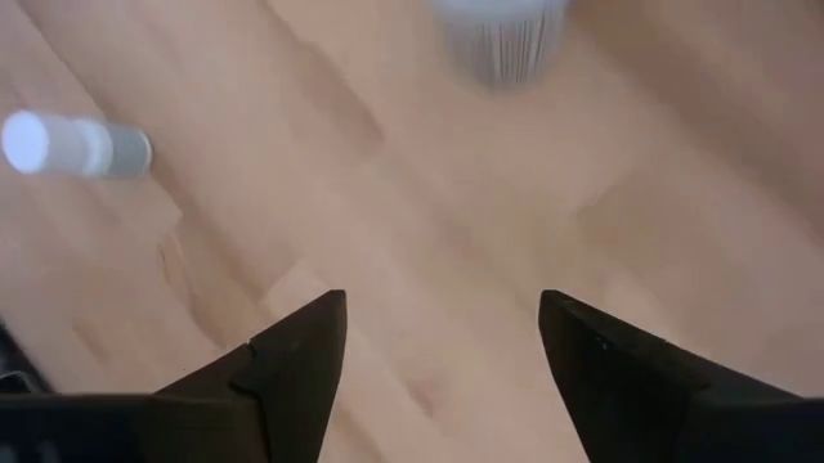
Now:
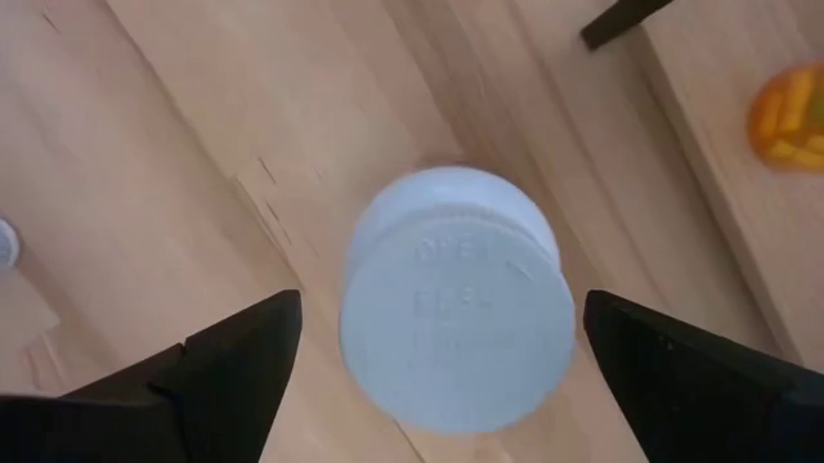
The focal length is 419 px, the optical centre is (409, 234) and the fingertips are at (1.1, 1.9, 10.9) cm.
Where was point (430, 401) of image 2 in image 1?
out of view
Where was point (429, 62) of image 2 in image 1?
out of view
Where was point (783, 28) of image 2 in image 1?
out of view
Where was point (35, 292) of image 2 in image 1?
[163, 192]
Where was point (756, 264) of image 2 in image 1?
out of view
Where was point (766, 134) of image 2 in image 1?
out of view
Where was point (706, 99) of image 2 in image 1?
out of view
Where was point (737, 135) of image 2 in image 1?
out of view
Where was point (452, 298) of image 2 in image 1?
out of view
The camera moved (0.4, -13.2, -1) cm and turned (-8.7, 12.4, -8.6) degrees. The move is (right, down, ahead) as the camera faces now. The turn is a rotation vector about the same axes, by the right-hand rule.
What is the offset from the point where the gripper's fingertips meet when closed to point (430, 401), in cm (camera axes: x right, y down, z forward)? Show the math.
Match in image 1: out of view, so can't triangulate
Depth by eye ≈ 9.0 cm
Right of the camera = (x − centre x) × depth / focal length = (430 − 409) × 9.0 / 419 = 0.5 cm
Down from the camera = (y − centre y) × depth / focal length = (401 − 234) × 9.0 / 419 = 3.6 cm
Offset = (right, down, depth) − fingertips = (0.5, 3.6, 9.0) − (1.1, 1.9, 10.9) = (-0.6, 1.7, -1.9) cm
Would closing now pinch that exact spot? maybe
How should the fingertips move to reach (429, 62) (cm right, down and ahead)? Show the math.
Match in image 1: out of view, so can't triangulate
Depth by eye ≈ 20.0 cm
Right of the camera = (x − centre x) × depth / focal length = (429 − 409) × 20.0 / 419 = 1.0 cm
Down from the camera = (y − centre y) × depth / focal length = (62 − 234) × 20.0 / 419 = -8.2 cm
Offset = (right, down, depth) − fingertips = (1.0, -8.2, 20.0) − (1.1, 1.9, 10.9) = (-0.1, -10.1, 9.1) cm
Would closing now pinch that exact spot? no
